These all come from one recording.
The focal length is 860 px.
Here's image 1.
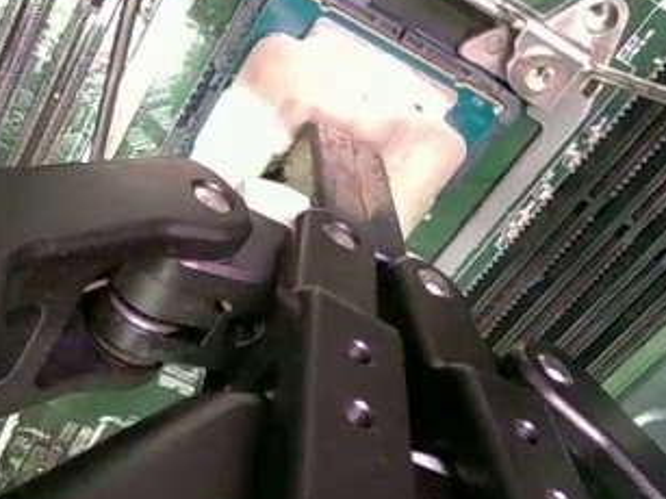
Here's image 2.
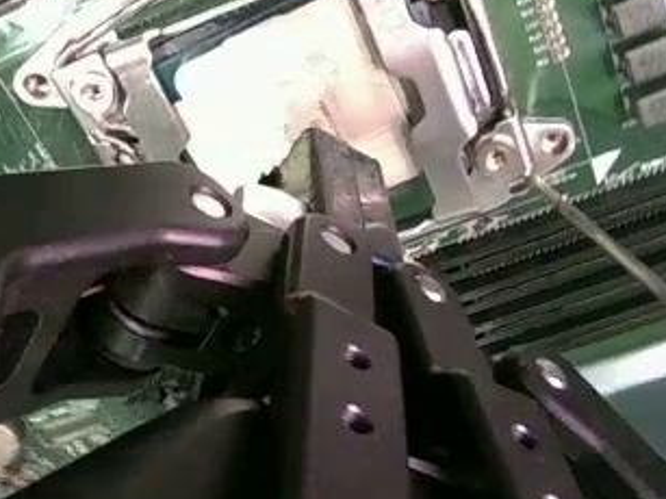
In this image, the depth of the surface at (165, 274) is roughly 4 in.
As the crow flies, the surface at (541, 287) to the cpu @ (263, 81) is 3 in.
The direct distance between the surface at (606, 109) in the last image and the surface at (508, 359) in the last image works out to 3 in.
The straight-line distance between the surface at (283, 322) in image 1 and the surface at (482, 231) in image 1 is 3 in.
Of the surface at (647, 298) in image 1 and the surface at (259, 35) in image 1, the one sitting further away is the surface at (647, 298) in image 1.
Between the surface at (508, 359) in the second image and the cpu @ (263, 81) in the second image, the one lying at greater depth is the cpu @ (263, 81) in the second image.
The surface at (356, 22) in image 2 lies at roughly 6 in from the camera.
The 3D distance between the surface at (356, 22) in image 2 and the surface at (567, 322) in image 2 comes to 4 in.
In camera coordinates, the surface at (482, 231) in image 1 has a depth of 7 in.
